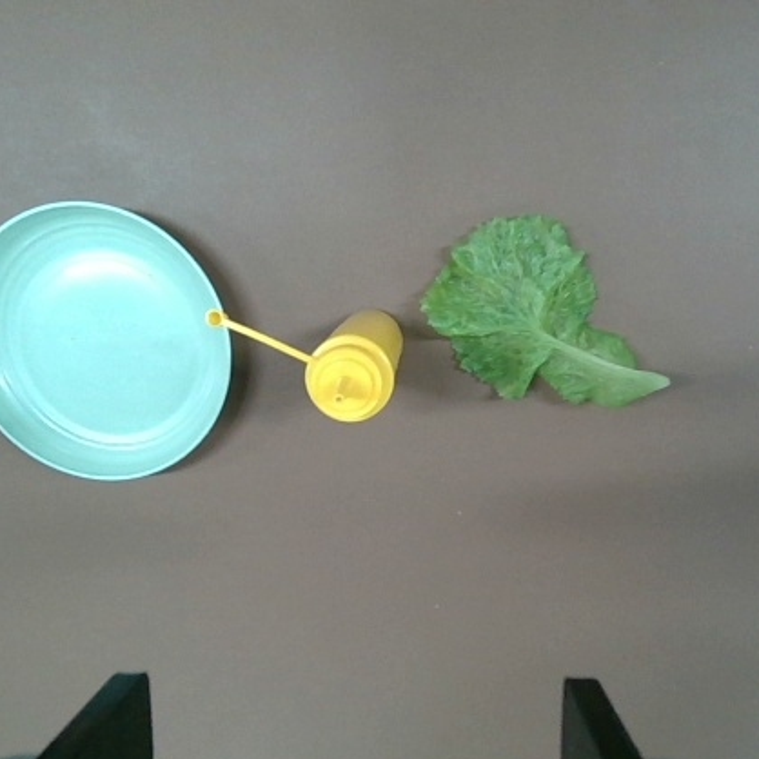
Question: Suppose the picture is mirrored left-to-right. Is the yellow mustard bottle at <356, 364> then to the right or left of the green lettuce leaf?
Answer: right

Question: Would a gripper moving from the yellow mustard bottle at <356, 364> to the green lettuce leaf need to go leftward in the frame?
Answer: no

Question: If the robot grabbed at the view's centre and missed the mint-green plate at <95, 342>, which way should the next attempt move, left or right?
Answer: left

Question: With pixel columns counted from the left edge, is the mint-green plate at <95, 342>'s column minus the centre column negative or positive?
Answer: negative

